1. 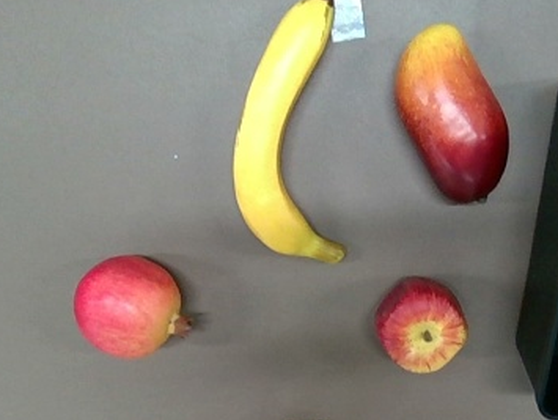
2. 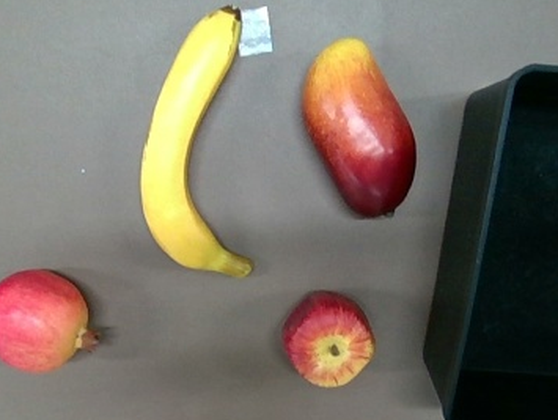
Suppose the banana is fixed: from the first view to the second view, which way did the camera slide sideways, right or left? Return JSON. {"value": "right"}
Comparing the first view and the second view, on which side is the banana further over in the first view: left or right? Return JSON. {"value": "right"}
